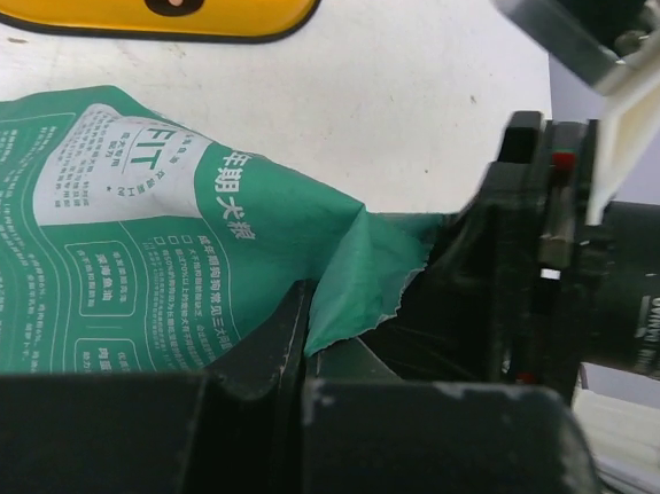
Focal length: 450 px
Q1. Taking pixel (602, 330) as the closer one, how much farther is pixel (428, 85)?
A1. ~445 millimetres

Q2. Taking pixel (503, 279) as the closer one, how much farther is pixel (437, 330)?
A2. ~40 millimetres

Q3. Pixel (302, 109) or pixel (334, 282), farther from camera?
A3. pixel (302, 109)

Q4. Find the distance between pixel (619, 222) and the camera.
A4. ~136 millimetres

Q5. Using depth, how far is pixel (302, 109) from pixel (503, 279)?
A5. ~398 millimetres

